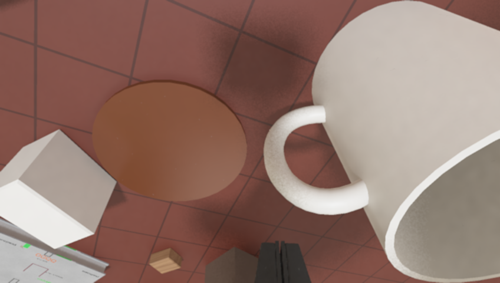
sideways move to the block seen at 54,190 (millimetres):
127 to the left
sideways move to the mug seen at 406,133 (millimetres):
38 to the right
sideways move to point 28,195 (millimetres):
133 to the left
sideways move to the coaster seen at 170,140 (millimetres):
69 to the left
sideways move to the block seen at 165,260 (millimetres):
94 to the left
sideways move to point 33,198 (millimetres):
132 to the left
